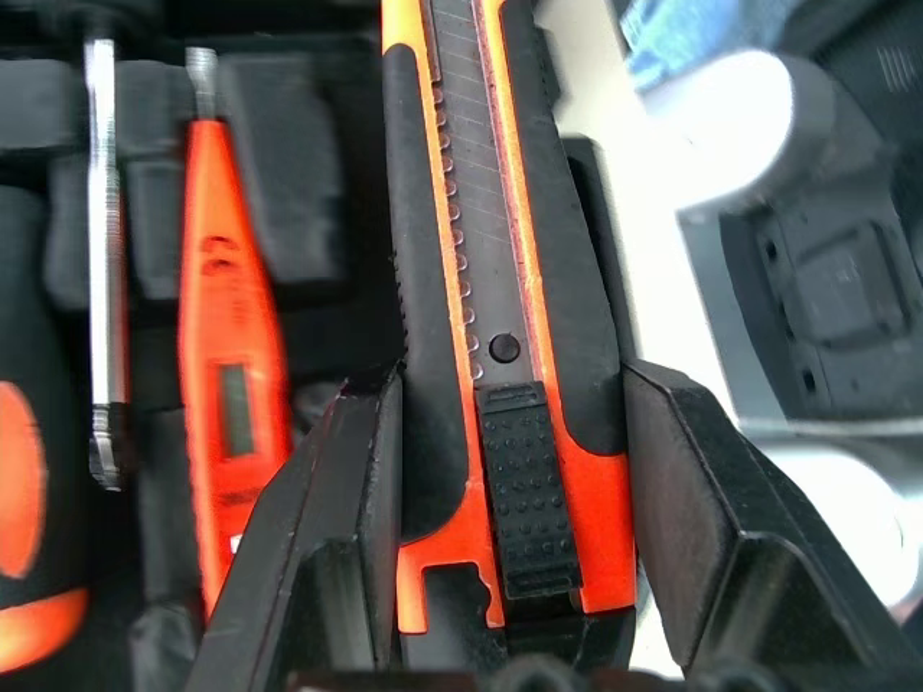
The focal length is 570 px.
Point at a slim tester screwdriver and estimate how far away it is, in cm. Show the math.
Position in the image: (224, 362)
Edge pixels: (178, 370), (285, 360)
Size in the image = √((285 - 178)² + (370 - 360)²) = 107 px
Physical size ≈ 1.9 cm
Depth = focal length × physical size / size in the image = 570 × 1.9 / 107 = 10.1 cm
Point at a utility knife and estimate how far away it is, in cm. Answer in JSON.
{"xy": [498, 362], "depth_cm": 9.3}
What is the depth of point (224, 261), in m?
0.11
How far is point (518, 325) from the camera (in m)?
0.10
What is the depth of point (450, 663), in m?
0.08
